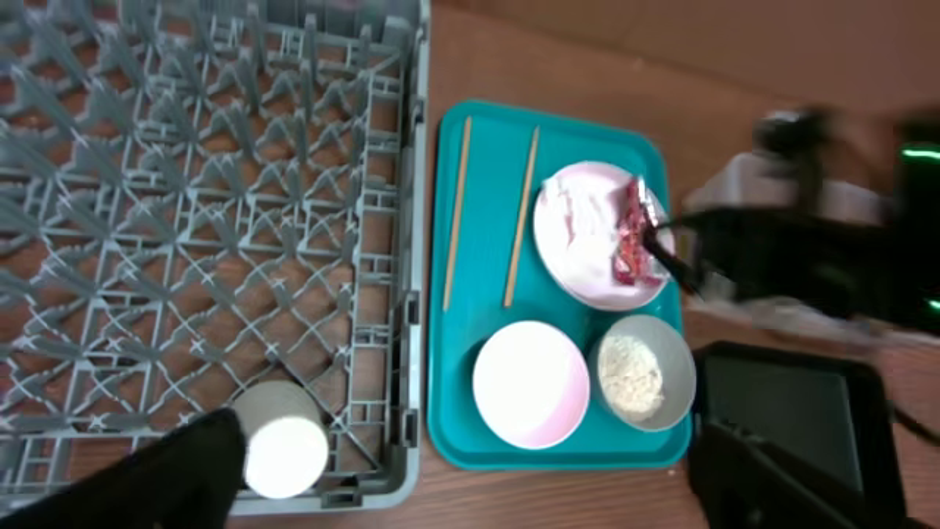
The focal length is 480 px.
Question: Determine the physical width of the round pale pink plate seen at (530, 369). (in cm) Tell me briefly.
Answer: About 11.9 cm.

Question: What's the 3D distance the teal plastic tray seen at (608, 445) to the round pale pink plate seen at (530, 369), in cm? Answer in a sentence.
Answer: They're about 12.7 cm apart.

